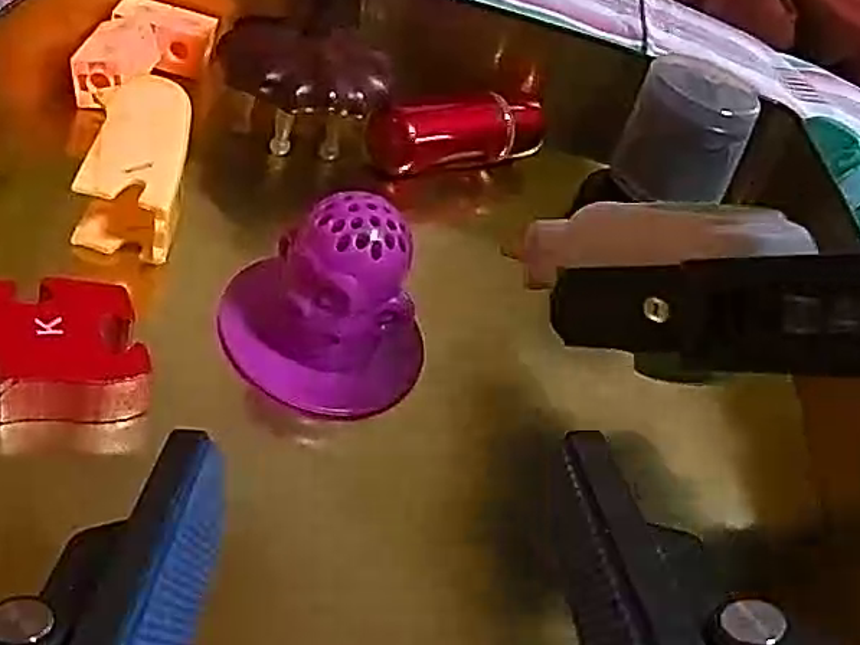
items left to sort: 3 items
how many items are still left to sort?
there are 3 items left to sort.
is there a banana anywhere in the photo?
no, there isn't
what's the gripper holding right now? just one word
nothing
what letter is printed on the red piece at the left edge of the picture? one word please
k
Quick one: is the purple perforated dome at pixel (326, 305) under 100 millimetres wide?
yes
